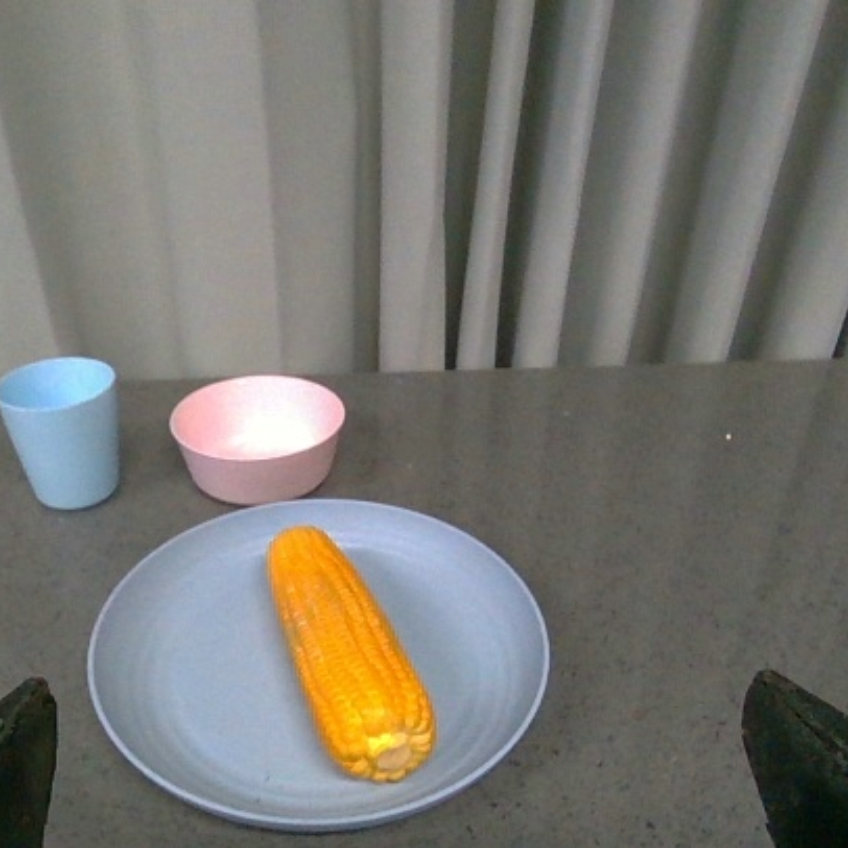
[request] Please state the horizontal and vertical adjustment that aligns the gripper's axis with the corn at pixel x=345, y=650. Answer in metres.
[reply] left by 0.001, down by 0.168
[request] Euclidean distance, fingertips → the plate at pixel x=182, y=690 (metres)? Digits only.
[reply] 0.326
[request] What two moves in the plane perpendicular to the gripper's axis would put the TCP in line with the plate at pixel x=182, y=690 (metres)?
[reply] left by 0.080, down by 0.212
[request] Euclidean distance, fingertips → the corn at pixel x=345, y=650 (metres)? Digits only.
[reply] 0.271
